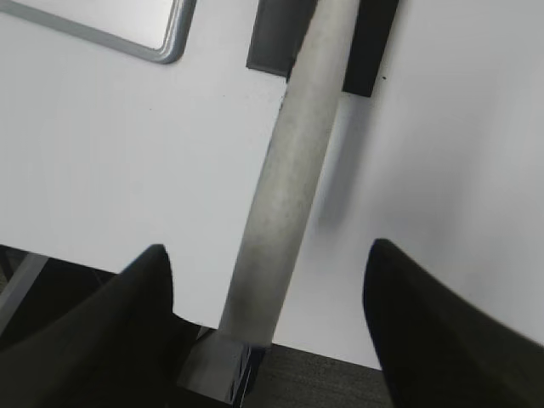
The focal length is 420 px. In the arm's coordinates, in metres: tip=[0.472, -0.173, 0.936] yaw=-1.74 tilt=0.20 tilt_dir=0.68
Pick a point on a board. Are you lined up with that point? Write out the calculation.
Board: pixel (161, 47)
Where the gripper would land: (271, 269)
Gap right in the image: about -0.085 m
Gap up in the image: about 0.068 m
Image right, in the arm's axes = (cos(yaw), sin(yaw)) = (cos(-1.74), sin(-1.74)) = (-0.168, -0.986)
Image up, in the arm's axes = (-sin(yaw), cos(yaw)) = (0.986, -0.168)
Move = gap right * image right + gap up * image up = -0.085 * (-0.168, -0.986) + 0.068 * (0.986, -0.168) = (0.081, 0.072) m
Goal = tip + move = (0.472, -0.173) + (0.081, 0.072) = (0.553, -0.101) m
Distance to move = sqrt(0.081^2 + 0.072^2) = 0.108 m
Lined up (within 0.02 m)? 0.108 >= 0.02, so no
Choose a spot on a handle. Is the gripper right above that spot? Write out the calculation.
Handle: pixel (286, 182)
Where the gripper would land: (271, 269)
Gap right in the image: about 0.004 m
Gap up in the image: about 0.027 m
Image right, in the arm's axes = (cos(yaw), sin(yaw)) = (cos(-1.74), sin(-1.74)) = (-0.168, -0.986)
Image up, in the arm's axes = (-sin(yaw), cos(yaw)) = (0.986, -0.168)
Move = gap right * image right + gap up * image up = 0.004 * (-0.168, -0.986) + 0.027 * (0.986, -0.168) = (0.026, -0.008) m
Goal = tip + move = (0.472, -0.173) + (0.026, -0.008) = (0.498, -0.181) m
Distance to move = sqrt(0.026^2 + (-0.008)^2) = 0.027 m
Lined up (within 0.02 m)? 0.027 >= 0.02, so no
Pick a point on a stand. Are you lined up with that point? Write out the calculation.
Stand: pixel (280, 33)
Where the gripper would land: (271, 269)
Gap right in the image: about -0.013 m, after correcting for the viewing angle (in raw pixels, the point is right of the landing spot)
Gap up in the image: about 0.076 m
Image right, in the arm's axes = (cos(yaw), sin(yaw)) = (cos(-1.74), sin(-1.74)) = (-0.168, -0.986)
Image up, in the arm's axes = (-sin(yaw), cos(yaw)) = (0.986, -0.168)
Move = gap right * image right + gap up * image up = -0.013 * (-0.168, -0.986) + 0.076 * (0.986, -0.168) = (0.077, 0.000) m
Goal = tip + move = (0.472, -0.173) + (0.077, 0.000) = (0.549, -0.173) m
Distance to move = sqrt(0.077^2 + 0.000^2) = 0.077 m
Lined up (within 0.02 m)? 0.077 >= 0.02, so no
